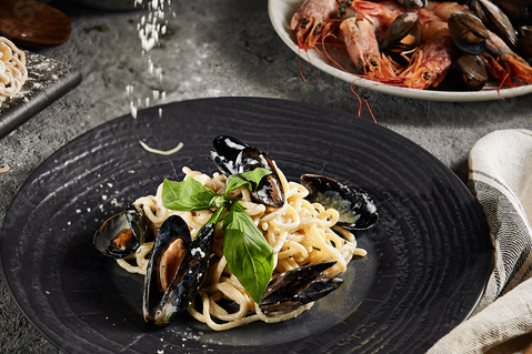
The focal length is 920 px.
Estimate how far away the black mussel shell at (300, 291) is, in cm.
156.1
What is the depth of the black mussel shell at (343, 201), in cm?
176.7
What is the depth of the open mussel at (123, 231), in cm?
166.7
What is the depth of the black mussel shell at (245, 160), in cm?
180.3
